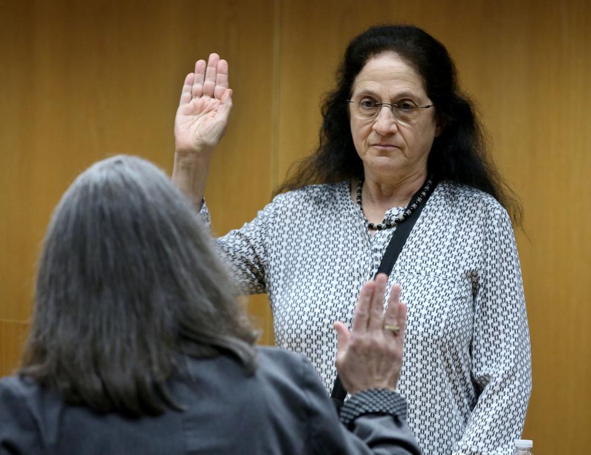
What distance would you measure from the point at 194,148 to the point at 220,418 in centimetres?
262

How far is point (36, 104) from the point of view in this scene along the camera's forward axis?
30.5 feet

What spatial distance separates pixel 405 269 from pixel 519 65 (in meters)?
3.02

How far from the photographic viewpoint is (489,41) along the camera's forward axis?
805 cm

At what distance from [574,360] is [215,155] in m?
2.02

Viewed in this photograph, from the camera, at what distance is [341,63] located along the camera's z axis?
6.03 metres

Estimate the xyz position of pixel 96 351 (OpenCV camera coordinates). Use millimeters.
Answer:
(-328, 204, 3074)

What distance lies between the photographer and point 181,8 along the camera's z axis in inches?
351

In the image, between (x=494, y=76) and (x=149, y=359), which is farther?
(x=494, y=76)

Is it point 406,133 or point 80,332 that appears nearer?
point 80,332

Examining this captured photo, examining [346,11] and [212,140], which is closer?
[212,140]

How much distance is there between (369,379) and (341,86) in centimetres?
227

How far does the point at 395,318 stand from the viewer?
3.90m

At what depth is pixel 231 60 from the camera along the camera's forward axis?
28.6 feet

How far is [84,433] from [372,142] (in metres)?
2.67

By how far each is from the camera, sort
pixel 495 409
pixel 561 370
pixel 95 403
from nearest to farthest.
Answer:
1. pixel 95 403
2. pixel 495 409
3. pixel 561 370

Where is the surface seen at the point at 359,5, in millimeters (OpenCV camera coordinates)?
(288, -992, 8359)

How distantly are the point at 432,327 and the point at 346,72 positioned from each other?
47.0 inches

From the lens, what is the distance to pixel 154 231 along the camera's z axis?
10.4 ft

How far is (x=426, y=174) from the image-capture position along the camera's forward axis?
5.70 m

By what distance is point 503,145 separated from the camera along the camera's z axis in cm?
807

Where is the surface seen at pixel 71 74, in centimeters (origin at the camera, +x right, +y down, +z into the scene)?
(-110, -75, 918)

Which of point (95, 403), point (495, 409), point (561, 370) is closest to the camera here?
point (95, 403)
